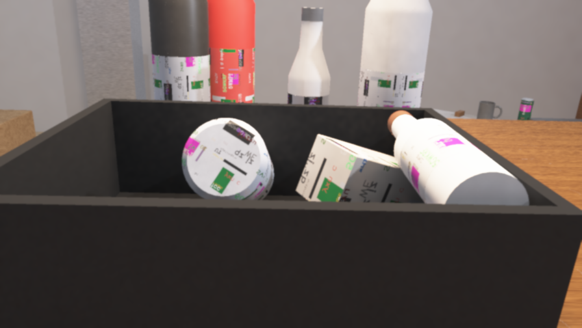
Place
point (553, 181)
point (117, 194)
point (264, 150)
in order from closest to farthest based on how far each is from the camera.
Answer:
point (264, 150), point (117, 194), point (553, 181)

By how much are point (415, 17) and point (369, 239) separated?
15.21 inches

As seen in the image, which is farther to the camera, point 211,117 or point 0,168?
point 211,117

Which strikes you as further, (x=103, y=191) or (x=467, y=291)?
(x=103, y=191)

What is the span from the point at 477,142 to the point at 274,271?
248 mm

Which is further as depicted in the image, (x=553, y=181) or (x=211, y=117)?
(x=553, y=181)

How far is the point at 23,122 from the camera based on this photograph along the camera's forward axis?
2.016 metres

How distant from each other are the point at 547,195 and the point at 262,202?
0.636 feet

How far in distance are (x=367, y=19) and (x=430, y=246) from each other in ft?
1.311

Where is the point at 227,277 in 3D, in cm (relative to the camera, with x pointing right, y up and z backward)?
(-4.0, -7.2, -28.6)

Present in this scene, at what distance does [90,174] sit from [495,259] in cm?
39.5

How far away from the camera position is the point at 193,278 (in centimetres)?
28.5

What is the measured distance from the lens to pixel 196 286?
0.287 meters

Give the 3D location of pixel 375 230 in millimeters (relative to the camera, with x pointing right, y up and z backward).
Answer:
(52, -41, -278)

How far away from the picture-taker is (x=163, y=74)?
0.680m

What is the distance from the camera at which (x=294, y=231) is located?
0.907 feet

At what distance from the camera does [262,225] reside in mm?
274

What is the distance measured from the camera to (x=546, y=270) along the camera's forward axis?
0.292 meters

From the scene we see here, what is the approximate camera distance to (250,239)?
0.910 feet

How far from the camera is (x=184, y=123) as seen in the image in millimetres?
546

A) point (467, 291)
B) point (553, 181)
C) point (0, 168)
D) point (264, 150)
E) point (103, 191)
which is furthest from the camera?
point (553, 181)

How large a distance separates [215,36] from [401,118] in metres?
0.437

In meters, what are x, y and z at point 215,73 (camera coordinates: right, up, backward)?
(-0.139, 0.165, -0.829)
